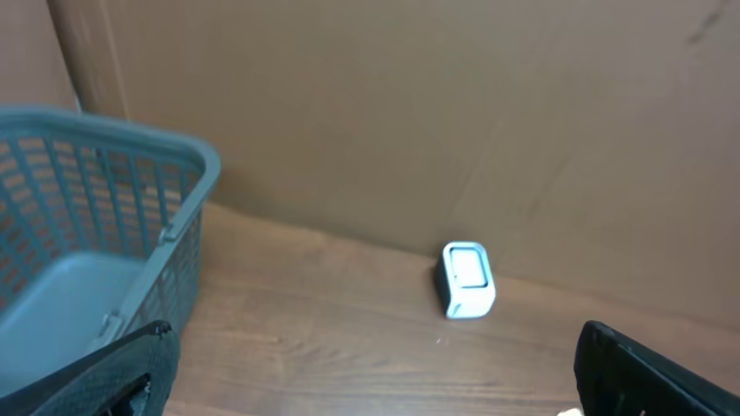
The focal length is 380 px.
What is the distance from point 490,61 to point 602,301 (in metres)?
0.616

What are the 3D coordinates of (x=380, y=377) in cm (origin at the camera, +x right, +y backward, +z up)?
(1.4, -59.8, -26.9)

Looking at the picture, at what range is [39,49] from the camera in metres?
0.609

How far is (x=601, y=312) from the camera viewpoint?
806mm

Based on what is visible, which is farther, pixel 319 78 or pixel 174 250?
pixel 319 78

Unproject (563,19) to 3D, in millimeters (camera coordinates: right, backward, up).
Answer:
(254, -493, 252)

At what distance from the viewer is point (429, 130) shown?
62.9 centimetres

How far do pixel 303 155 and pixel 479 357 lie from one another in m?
0.484

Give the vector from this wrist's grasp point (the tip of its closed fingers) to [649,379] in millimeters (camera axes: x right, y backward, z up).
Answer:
(50, 29, 3)

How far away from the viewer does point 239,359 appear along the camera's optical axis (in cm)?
56.9

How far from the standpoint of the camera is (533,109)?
580 millimetres

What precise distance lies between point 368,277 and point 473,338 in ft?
0.739

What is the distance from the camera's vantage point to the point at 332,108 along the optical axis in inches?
24.69

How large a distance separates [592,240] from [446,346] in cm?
36.1

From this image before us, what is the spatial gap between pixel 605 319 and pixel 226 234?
81.0 centimetres

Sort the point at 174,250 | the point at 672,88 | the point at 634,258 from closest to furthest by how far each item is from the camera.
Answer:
the point at 174,250
the point at 672,88
the point at 634,258

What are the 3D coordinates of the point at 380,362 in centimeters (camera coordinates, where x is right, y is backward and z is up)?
(1.4, -61.8, -25.3)

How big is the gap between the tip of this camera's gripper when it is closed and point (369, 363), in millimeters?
560

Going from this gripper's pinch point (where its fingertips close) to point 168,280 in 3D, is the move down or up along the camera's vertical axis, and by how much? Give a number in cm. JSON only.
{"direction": "down", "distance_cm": 4.6}

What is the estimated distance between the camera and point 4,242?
0.510 m

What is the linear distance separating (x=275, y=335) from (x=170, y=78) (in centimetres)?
46.9

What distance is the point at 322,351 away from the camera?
0.609 m

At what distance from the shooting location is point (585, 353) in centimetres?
8.4

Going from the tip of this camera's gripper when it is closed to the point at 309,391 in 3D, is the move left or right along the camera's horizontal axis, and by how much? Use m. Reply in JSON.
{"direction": "left", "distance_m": 0.093}

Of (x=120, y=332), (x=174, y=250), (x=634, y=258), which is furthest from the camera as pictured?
(x=634, y=258)

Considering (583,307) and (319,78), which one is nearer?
(319,78)

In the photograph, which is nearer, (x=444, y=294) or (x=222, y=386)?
(x=222, y=386)
